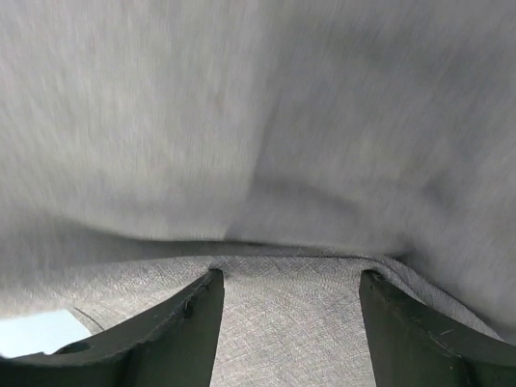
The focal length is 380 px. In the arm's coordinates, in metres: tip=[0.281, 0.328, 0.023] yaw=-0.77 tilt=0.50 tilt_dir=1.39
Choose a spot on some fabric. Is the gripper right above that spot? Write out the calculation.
Fabric: at (420, 132)
Going straight down, the gripper lands at: (296, 269)
Offset right in the image ~ 0.040 m
Offset up in the image ~ 0.057 m
Image right, in the arm's axes = (cos(yaw), sin(yaw)) = (cos(-0.77), sin(-0.77)) = (0.718, -0.696)
Image up, in the arm's axes = (-sin(yaw), cos(yaw)) = (0.696, 0.718)
Move = offset right * image right + offset up * image up = 0.040 * (0.718, -0.696) + 0.057 * (0.696, 0.718) = (0.068, 0.013) m
New position = tip + move = (0.281, 0.328) + (0.068, 0.013) = (0.349, 0.341) m
Length of the move = sqrt(0.068**2 + 0.013**2) = 0.069 m
Lined up (within 0.02 m)? 0.069 >= 0.02, so no
